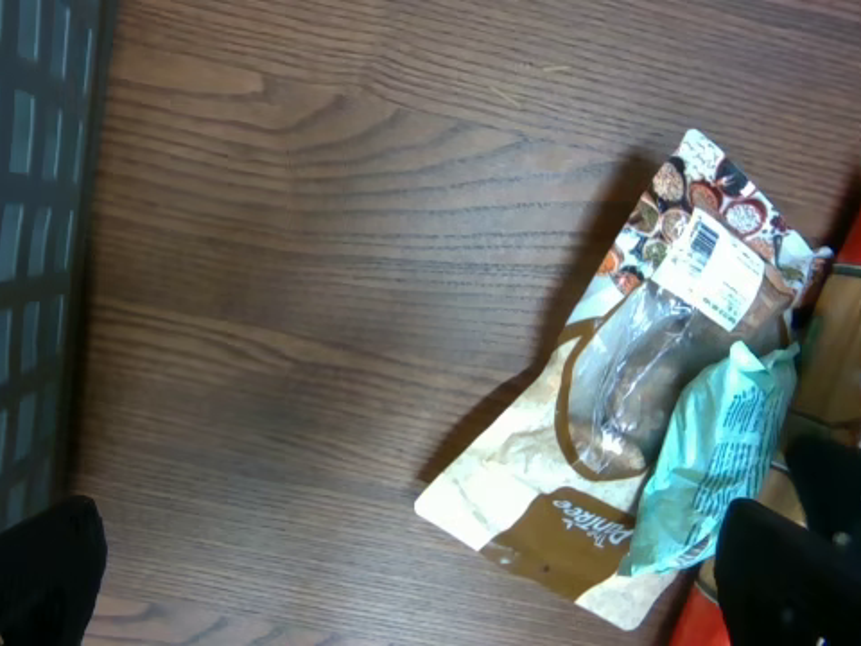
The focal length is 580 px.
[request] Q: lateral offset of the packet @ (533, 496) from the end effector's fingertips. (in cm) Roughly is fine.
[reply] 7 to the right
[request] What's the sideways correction so the jaws line up with the white barcode label @ (709, 271), in cm? Roughly is fine.
[reply] 15 to the right
[request] Suppose you drive the end effector forward by 22 centimetres. Would you still come up short of the packet @ (533, 496)?
[reply] no
[request] i need the depth for the white barcode label @ (709, 271)
(in cm) Roughly is fine. Leave out the unit.
[reply] 28
